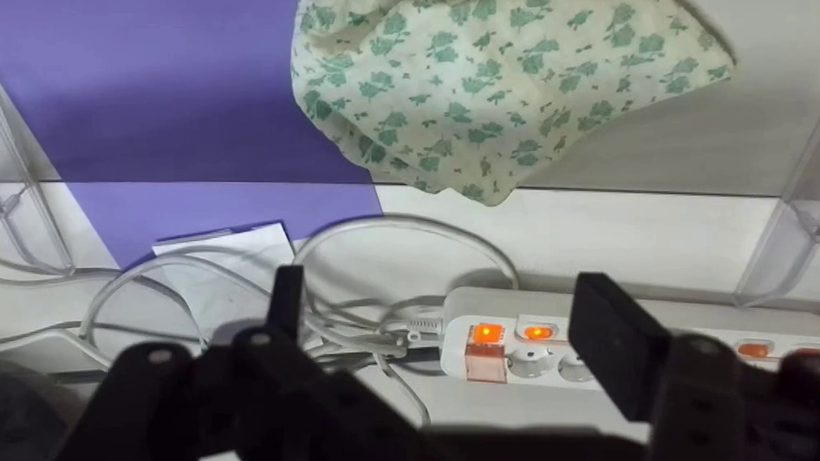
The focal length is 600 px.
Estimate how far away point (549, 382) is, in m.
0.506
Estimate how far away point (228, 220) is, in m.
0.515
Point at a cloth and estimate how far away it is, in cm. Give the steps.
Location: (499, 81)
Edges: (291, 71), (735, 71)
Apparent size = 735 − 291 = 444 px
Physical size ≈ 28.2 cm
Distance from the camera = focal length × physical size / apparent size = 600 × 28.2 / 444 = 38.1 cm
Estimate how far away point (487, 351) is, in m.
0.498
